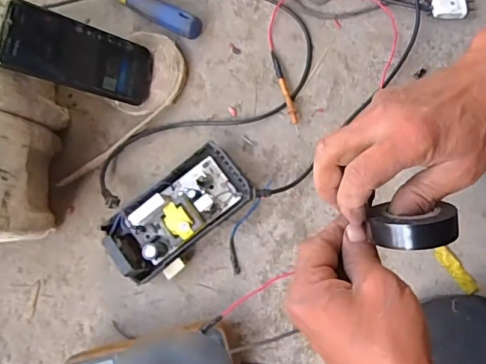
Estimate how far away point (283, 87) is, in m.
0.593
